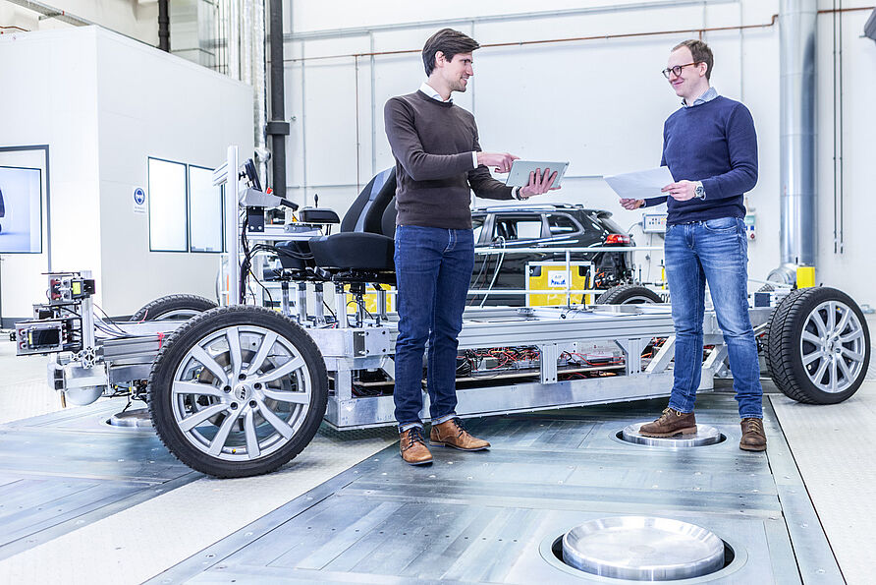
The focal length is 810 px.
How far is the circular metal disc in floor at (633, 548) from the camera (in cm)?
201.8
